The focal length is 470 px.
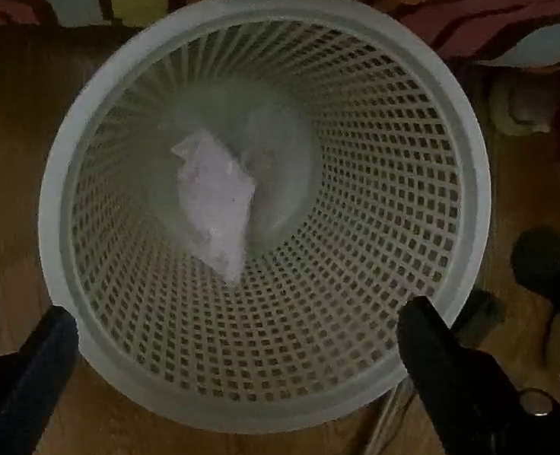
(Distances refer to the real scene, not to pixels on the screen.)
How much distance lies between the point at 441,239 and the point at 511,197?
327 millimetres

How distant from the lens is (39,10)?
0.667ft

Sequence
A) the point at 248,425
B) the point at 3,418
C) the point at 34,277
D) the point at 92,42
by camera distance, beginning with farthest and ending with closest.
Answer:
the point at 34,277
the point at 92,42
the point at 248,425
the point at 3,418

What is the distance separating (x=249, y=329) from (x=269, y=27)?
0.213 m

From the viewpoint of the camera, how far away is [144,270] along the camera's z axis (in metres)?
0.333

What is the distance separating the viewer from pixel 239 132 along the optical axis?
0.397 meters

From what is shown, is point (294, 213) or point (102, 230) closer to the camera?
point (102, 230)

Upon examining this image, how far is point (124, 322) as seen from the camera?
0.262m

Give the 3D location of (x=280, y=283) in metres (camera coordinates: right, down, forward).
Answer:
(0.001, 0.048, 0.401)

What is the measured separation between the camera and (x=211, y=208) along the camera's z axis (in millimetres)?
401

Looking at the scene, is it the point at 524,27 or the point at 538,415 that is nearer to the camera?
the point at 538,415

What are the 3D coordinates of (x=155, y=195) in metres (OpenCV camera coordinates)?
(-0.105, -0.027, 0.386)

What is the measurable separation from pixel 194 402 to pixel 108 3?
0.225 metres

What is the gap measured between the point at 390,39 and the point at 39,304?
41.7cm

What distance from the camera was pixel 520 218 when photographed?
56.5 centimetres

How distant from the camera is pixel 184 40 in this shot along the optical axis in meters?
0.202

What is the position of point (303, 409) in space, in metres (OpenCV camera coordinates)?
(0.016, 0.114, 0.278)

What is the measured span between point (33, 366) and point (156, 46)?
0.153 m

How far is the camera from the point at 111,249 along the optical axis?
0.288 m

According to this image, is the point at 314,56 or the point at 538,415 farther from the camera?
the point at 314,56

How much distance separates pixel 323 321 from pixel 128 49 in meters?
0.239

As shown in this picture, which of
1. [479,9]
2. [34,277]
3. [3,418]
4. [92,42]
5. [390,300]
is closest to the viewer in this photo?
[3,418]

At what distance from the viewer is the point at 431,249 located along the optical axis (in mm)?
301
